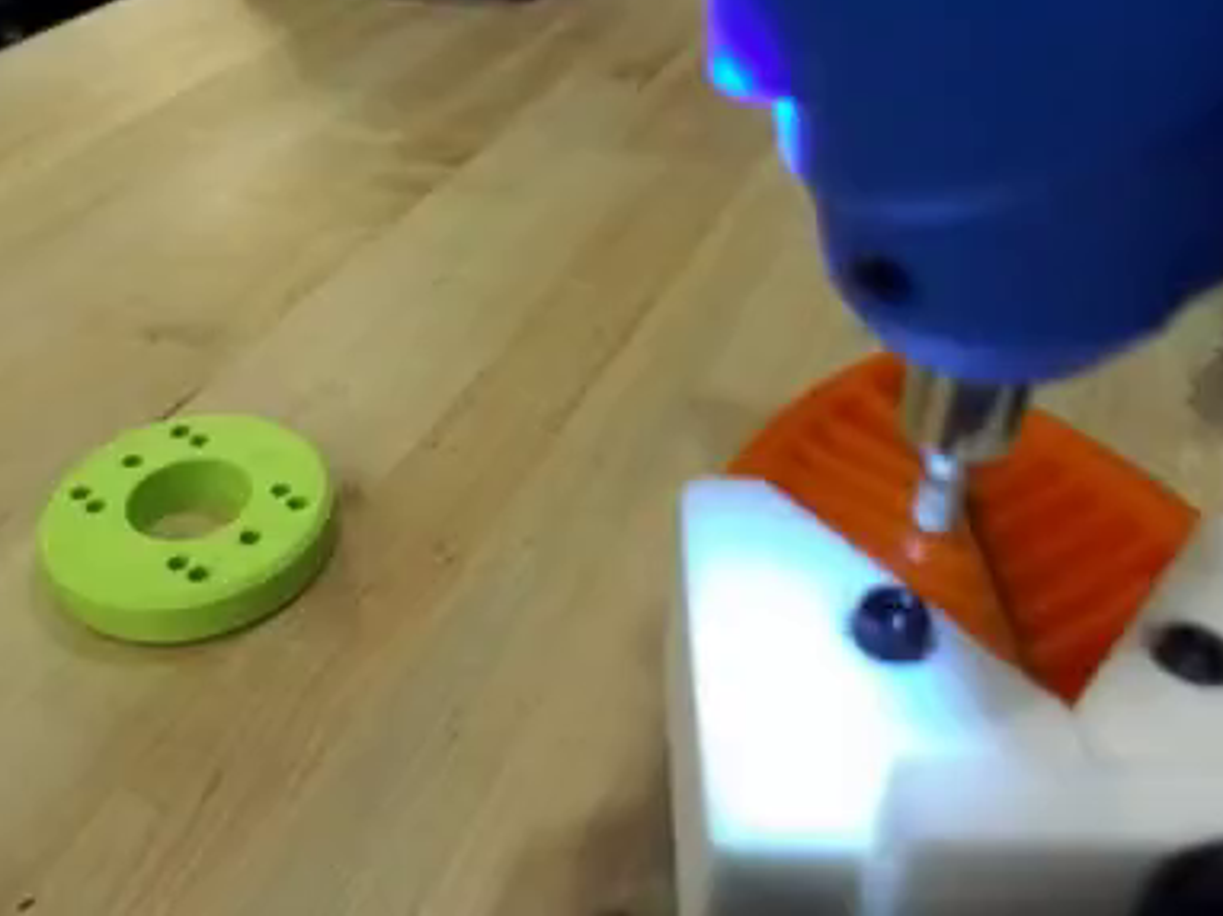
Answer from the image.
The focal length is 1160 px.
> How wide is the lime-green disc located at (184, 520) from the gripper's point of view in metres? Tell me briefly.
Around 0.085 meters across.
